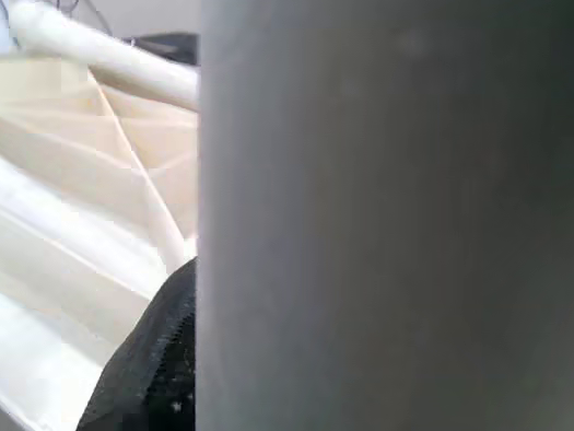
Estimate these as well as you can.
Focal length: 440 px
[request] Is the separation between the leg at (402, 222) and the camera under 2 cm?
[reply] no
[request] I want to know how far pixel (349, 410) is from the camera.
[reply] around 6.0 cm
[request] What's the camera depth reading for pixel (478, 348)?
[reply] around 5.7 cm
[request] Let me know whether pixel (385, 117) is farther from the camera than 1.9 cm.
[reply] yes
[request] Does pixel (313, 148) lie beyond 10 cm of the camera?
[reply] no
[request] Estimate, in the real 3D scene, the distance from pixel (312, 265) to the leg at (402, 222).
[reply] around 1.2 cm
[request] Where along the depth axis is pixel (312, 265), counting from the camera?
[reply] around 5.3 cm
[request] I want to know how far pixel (178, 402) is from the camera.
[reply] around 6.0 cm
